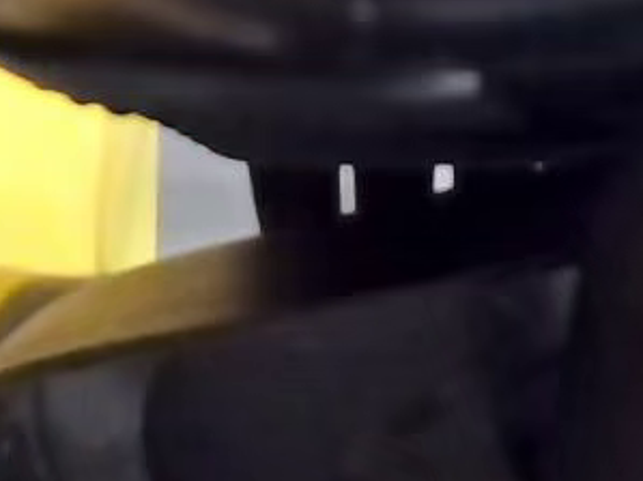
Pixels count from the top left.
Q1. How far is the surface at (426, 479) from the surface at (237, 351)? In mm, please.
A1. The distance is about 42 mm.

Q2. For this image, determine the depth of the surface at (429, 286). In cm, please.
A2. Roughly 7.9 cm.

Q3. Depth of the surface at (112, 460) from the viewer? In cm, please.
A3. Its depth is about 12.6 cm.

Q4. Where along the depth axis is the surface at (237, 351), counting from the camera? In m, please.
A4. About 0.115 m.

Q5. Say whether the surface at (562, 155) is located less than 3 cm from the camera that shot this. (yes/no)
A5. No

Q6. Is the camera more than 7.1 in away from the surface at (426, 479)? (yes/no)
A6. No

